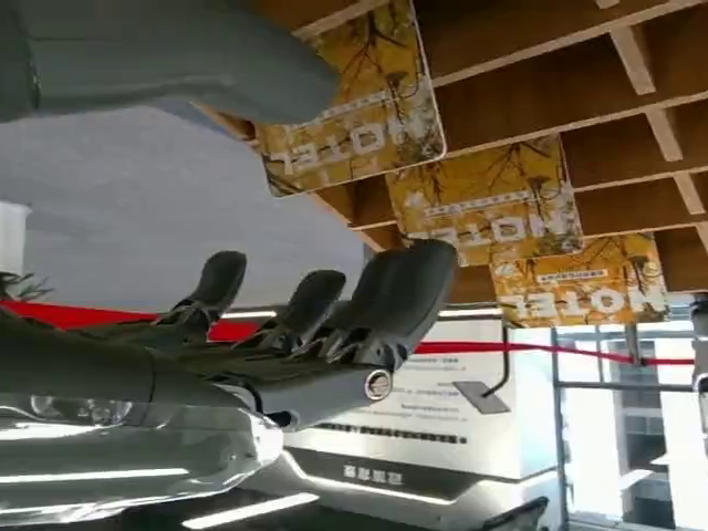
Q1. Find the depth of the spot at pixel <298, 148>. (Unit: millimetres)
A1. 145 millimetres

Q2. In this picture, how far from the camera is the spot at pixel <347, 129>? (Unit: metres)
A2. 0.138 metres

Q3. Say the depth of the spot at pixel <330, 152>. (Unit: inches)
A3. 5.6 inches

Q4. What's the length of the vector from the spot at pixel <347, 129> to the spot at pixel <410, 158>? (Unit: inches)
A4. 0.8 inches

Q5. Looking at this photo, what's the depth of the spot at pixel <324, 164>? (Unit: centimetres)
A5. 14.4 centimetres

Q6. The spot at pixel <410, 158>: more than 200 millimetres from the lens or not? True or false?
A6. false

